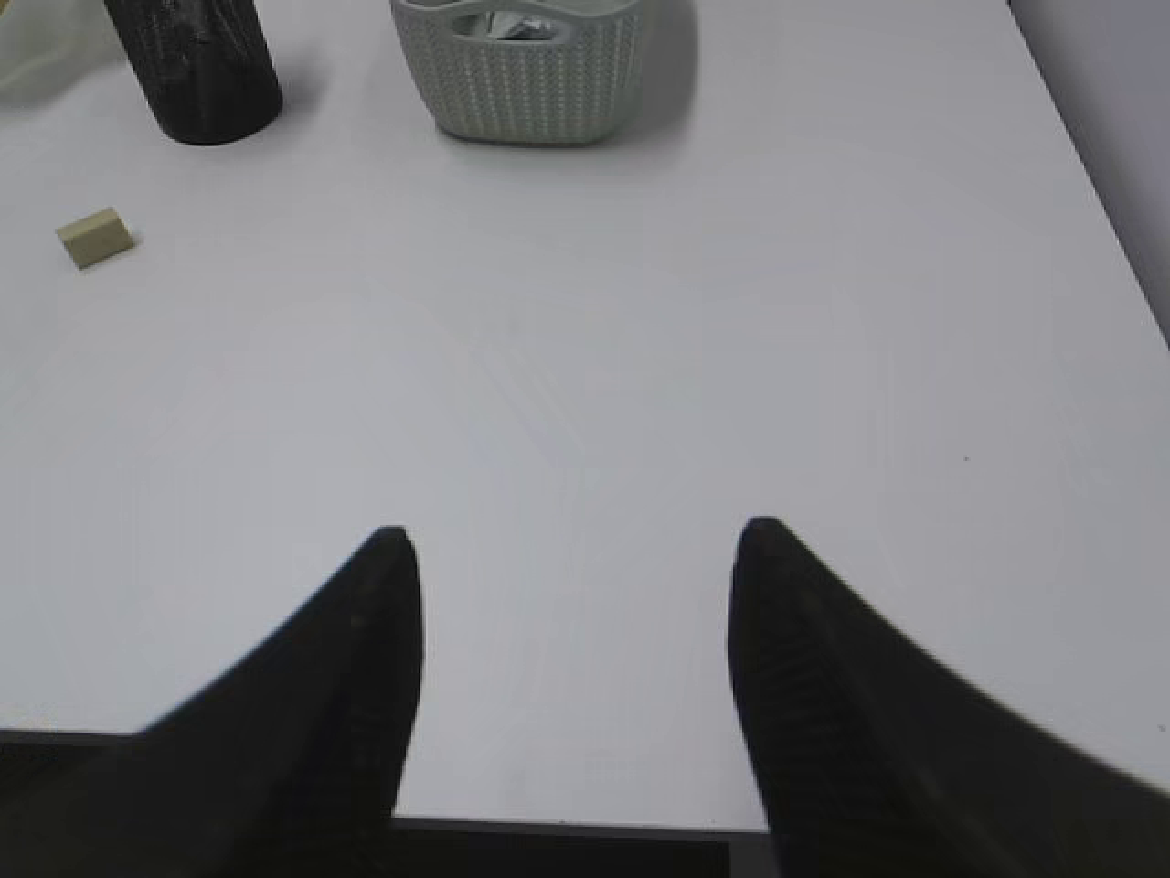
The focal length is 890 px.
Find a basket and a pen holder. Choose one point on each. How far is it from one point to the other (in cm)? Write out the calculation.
Basket: pixel (567, 86), depth ≈ 49.3 cm
Pen holder: pixel (196, 53), depth ≈ 50.7 cm
Offset in the image plane ≈ 20.9 cm
Depth offset = 50.7 - 49.3 = 1.4 cm
Straight-line distance = √(offset in the image plane² + depth offset²) = √(20.9² + 1.4²) = 20.9 cm
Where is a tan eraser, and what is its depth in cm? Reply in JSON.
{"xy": [99, 236], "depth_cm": 47.3}
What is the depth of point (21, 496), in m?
0.387
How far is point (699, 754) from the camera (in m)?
0.314
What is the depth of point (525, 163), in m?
0.525
